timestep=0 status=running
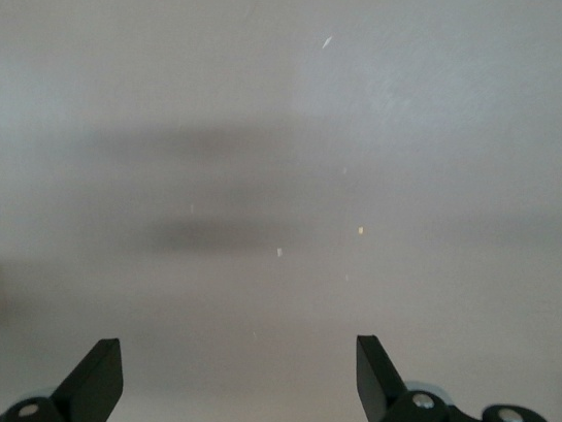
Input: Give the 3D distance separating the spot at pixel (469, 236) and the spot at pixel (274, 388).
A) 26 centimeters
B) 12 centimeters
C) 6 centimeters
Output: A) 26 centimeters
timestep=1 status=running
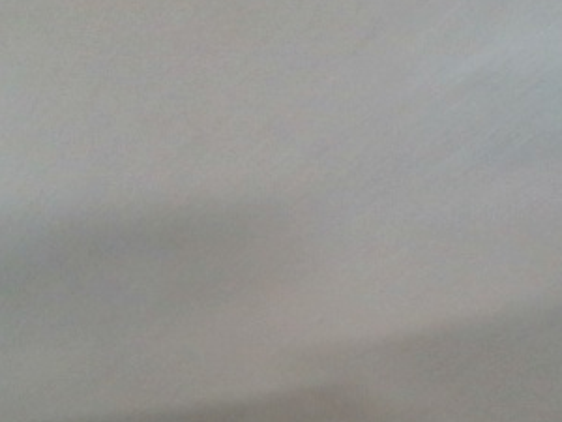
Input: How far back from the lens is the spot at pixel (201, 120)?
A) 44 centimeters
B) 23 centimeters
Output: B) 23 centimeters
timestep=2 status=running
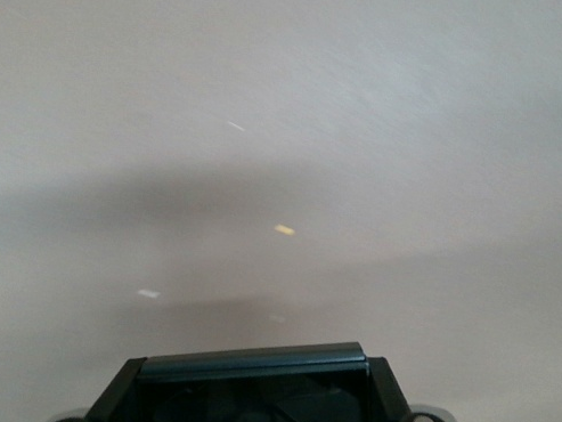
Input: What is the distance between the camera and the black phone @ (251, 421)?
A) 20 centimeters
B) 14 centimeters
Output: B) 14 centimeters
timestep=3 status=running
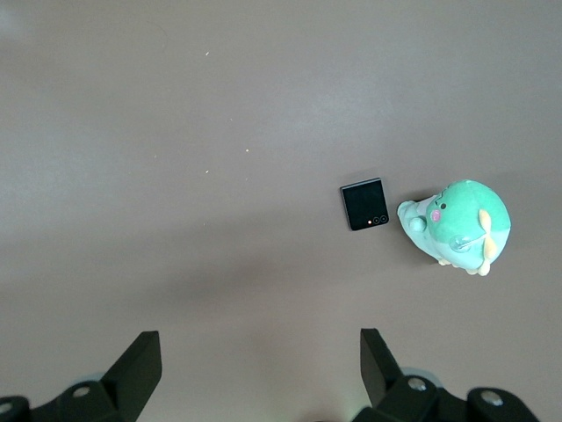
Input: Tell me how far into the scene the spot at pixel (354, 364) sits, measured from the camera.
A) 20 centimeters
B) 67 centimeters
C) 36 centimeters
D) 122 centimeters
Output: B) 67 centimeters
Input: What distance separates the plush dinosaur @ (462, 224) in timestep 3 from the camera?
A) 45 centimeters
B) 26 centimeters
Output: A) 45 centimeters
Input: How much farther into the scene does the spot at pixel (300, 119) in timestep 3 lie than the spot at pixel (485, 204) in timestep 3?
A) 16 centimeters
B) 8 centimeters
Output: A) 16 centimeters
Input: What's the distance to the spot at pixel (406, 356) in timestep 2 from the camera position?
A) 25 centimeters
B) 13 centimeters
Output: A) 25 centimeters
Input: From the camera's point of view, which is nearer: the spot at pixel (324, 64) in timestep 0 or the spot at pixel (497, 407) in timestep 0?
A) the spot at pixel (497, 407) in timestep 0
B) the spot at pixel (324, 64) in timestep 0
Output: A) the spot at pixel (497, 407) in timestep 0
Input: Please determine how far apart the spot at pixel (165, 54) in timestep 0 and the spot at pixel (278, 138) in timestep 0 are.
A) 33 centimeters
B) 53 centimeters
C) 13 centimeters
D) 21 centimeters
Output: C) 13 centimeters
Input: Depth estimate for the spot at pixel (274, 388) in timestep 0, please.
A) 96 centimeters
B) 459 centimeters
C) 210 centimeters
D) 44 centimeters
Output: D) 44 centimeters
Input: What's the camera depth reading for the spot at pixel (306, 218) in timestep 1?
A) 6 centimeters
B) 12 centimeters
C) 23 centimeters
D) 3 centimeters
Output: C) 23 centimeters
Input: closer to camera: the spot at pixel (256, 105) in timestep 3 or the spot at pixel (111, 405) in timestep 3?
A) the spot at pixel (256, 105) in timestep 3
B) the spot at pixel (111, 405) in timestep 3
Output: B) the spot at pixel (111, 405) in timestep 3
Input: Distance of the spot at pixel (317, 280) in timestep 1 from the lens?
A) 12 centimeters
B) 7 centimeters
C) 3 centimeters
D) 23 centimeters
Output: D) 23 centimeters
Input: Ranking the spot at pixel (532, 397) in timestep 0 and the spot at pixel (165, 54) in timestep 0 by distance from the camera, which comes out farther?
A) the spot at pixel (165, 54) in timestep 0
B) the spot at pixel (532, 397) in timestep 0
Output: B) the spot at pixel (532, 397) in timestep 0
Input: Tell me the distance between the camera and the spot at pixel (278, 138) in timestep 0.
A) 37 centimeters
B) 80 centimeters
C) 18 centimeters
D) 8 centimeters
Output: A) 37 centimeters
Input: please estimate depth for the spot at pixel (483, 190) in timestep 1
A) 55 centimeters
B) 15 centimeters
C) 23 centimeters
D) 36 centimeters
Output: C) 23 centimeters
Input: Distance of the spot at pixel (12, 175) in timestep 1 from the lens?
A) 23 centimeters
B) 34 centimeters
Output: A) 23 centimeters
